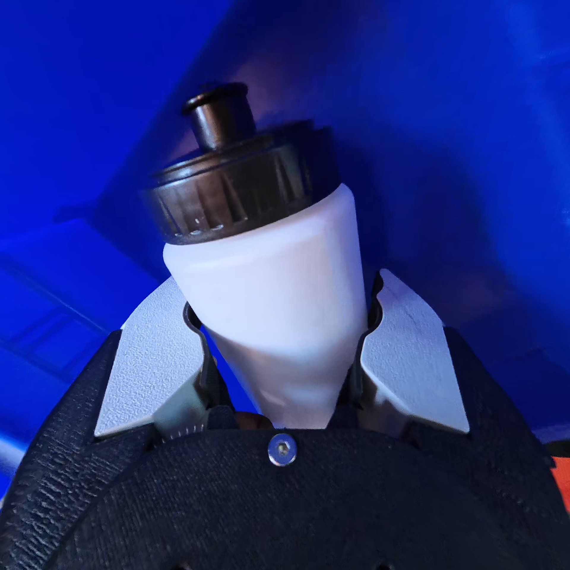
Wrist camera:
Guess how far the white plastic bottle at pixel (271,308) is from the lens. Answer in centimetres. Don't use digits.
seven centimetres

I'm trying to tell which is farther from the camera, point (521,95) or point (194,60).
point (194,60)

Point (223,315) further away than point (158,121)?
no

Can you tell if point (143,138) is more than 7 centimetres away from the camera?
yes

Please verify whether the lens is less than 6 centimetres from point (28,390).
no

